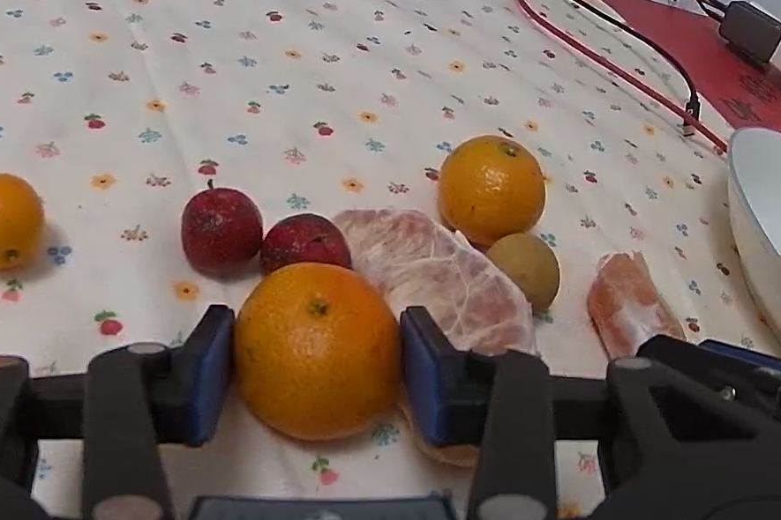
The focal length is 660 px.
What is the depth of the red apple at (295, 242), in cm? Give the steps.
Real size ~ 2.4 cm
Endpoints: (262, 245), (344, 239)
Size in pixels = sqrt((344 - 262)**2 + (245 - 239)**2) = 82 px
Depth = focal length * real size / size in pixels = 660 * 2.4 / 82 = 19.3 cm
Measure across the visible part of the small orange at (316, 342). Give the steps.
Real size ~ 4.1 cm
Endpoints: (316, 263), (316, 440)
Size in pixels = 440 - 263 = 177 px
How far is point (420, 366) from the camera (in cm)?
12.4
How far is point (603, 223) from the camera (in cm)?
26.5
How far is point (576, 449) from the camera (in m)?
0.17
